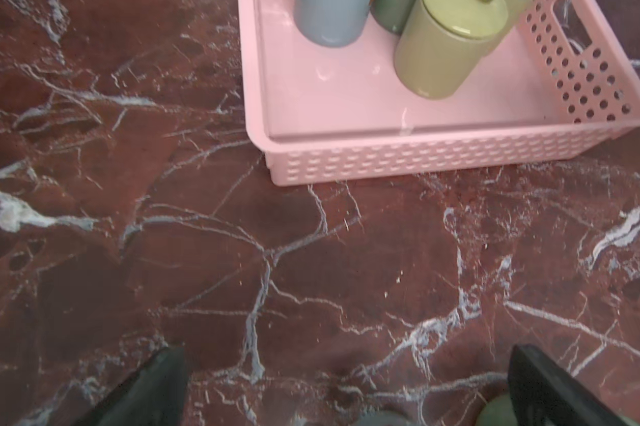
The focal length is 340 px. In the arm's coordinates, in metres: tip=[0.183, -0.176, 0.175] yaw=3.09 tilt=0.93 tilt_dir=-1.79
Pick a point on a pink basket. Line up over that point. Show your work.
Pink basket: pixel (556, 95)
Where the gripper would land: (293, 346)
Gap right in the image ≈ 0.269 m
Gap up in the image ≈ 0.232 m
Image right, in the arm's axes = (cos(yaw), sin(yaw)) = (cos(3.09), sin(3.09)) = (-0.999, 0.052)
Image up, in the arm's axes = (-sin(yaw), cos(yaw)) = (-0.052, -0.999)
Move = gap right × image right + gap up × image up = 0.269 × (-0.999, 0.052) + 0.232 × (-0.052, -0.999) = (-0.281, -0.218) m
Target = tip + move = (0.183, -0.176) + (-0.281, -0.218) = (-0.098, -0.394) m
Length of the move = √((-0.281)² + (-0.218)²) = 0.356 m
Already lined up (within 0.02 m)? 0.356 ≥ 0.02, so no
